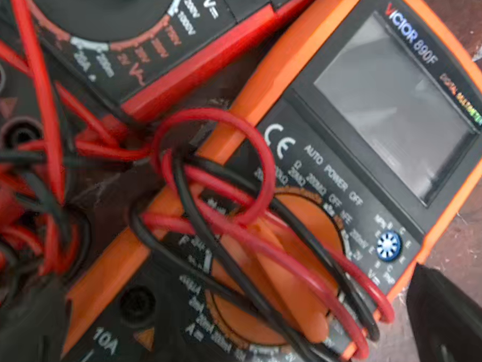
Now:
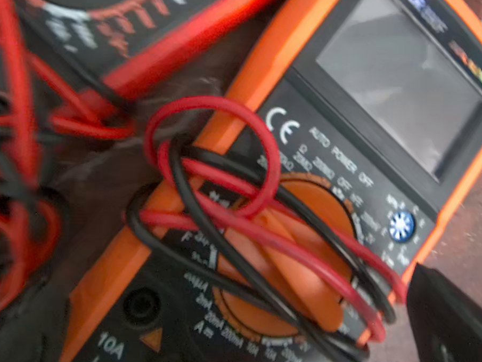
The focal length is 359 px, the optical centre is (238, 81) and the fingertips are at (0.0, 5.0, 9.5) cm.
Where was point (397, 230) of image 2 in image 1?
[384, 250]
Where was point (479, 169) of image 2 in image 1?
[468, 193]
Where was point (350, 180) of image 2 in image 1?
[341, 197]
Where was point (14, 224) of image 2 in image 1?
[39, 237]
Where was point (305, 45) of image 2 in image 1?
[304, 67]
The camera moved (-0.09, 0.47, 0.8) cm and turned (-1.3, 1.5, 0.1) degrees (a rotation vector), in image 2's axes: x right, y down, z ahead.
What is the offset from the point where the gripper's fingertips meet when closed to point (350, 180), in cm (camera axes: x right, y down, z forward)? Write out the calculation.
Same point in image 1: (341, 197)
Lens distortion: small, but non-square pixels can throw off triangulation
Depth ≈ 10.5 cm
Right of the camera ≈ 3.3 cm
Down from the camera ≈ 2.7 cm
From the fingertips = (right, down, depth) - fingertips = (3.3, 2.7, 10.5) - (0.0, 5.0, 9.5) = (3.3, -2.3, 1.0) cm
Between the fingers? no
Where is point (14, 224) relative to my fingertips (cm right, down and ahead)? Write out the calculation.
Same point in image 1: (39, 237)
Lens distortion: small, but non-square pixels can throw off triangulation
Depth ≈ 9.8 cm
Right of the camera ≈ -6.1 cm
Down from the camera ≈ 3.6 cm
From the fingertips = (right, down, depth) - fingertips = (-6.1, 3.6, 9.8) - (0.0, 5.0, 9.5) = (-6.1, -1.4, 0.3) cm
Between the fingers? no
